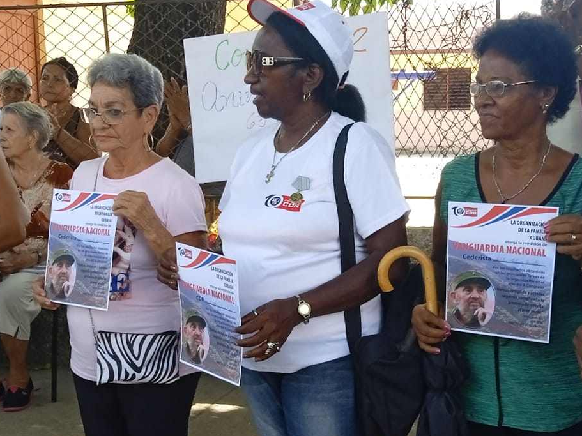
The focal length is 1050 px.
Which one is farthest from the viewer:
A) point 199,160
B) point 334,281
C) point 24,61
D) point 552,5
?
point 24,61

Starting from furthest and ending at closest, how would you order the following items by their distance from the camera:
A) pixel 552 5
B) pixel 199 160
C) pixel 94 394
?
pixel 199 160 → pixel 552 5 → pixel 94 394

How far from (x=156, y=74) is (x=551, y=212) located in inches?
57.3

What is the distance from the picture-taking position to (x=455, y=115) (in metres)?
7.69

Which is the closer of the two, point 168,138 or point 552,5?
point 552,5

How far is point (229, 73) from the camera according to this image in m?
5.27

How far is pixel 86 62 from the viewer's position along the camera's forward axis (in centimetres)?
1338

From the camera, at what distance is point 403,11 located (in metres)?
6.12

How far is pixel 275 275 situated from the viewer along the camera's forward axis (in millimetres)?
3001

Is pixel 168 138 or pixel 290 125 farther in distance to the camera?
pixel 168 138

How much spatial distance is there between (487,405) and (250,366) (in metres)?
0.70

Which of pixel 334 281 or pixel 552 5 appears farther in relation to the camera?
pixel 552 5

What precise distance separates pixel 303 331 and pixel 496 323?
0.55 meters

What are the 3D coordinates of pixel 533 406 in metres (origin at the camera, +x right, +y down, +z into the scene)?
(0.67, 0.52, 2.86)

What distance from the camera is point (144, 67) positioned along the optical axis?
11.3 feet

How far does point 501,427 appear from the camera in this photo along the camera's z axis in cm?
294

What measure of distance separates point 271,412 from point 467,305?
0.72 m

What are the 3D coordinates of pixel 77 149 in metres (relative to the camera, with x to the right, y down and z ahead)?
(-1.22, -0.39, 6.01)

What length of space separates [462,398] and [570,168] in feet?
2.33

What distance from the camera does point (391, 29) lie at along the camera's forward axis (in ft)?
19.3

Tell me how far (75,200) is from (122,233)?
0.63 feet

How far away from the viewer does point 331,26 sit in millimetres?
3027

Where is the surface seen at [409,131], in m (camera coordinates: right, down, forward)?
(0.89, -0.65, 7.95)
